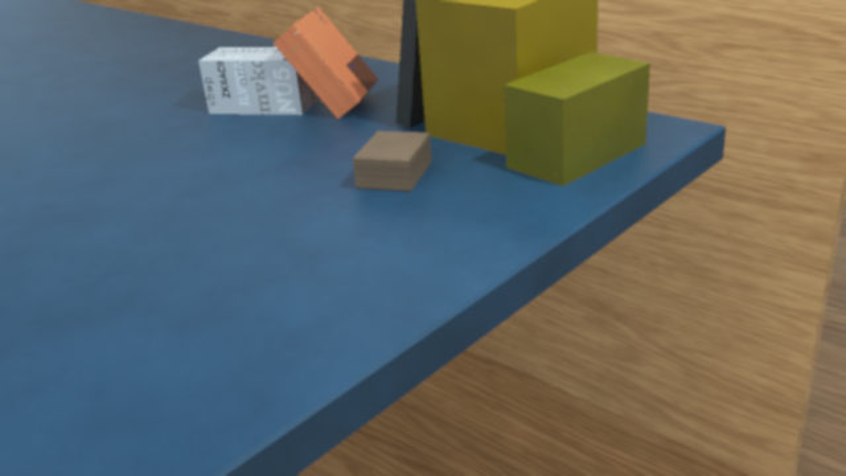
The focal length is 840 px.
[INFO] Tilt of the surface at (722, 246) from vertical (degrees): 0°
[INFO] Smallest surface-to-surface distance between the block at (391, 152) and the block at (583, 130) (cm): 6 centimeters
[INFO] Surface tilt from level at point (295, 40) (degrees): 89°
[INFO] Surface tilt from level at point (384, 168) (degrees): 90°
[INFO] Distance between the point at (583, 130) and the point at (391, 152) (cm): 13 centimeters
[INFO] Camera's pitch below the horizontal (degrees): 28°
